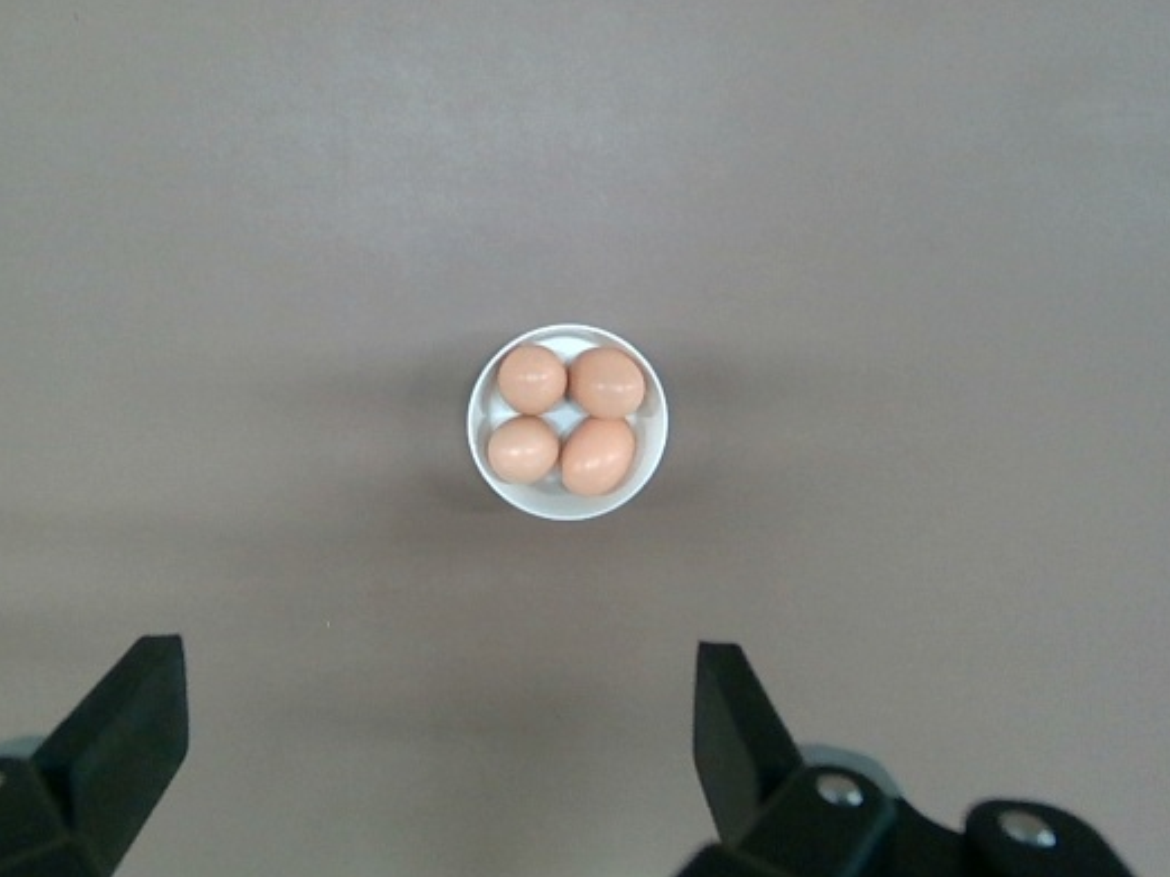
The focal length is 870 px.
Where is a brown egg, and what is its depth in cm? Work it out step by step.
Pixel: (597, 458)
Edges: (598, 420), (598, 494)
Apparent size = 494 - 420 = 74 px
Physical size ~ 4.5 cm
Depth = focal length * physical size / apparent size = 870 * 4.5 / 74 = 52.9 cm
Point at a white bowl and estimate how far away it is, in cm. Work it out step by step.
Pixel: (548, 499)
Edges: (467, 421), (666, 421)
Apparent size = 666 - 467 = 199 px
Physical size ~ 12.2 cm
Depth = focal length * physical size / apparent size = 870 * 12.2 / 199 = 53.3 cm
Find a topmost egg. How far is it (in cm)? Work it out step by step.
Pixel: (532, 380)
Edges: (508, 354), (555, 402)
Apparent size = sqrt((555 - 508)**2 + (402 - 354)**2) = 67 px
Physical size ~ 4.0 cm
Depth = focal length * physical size / apparent size = 870 * 4.0 / 67 = 51.9 cm
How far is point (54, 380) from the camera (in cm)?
55.9
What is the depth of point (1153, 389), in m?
0.57
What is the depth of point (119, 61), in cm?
53.4
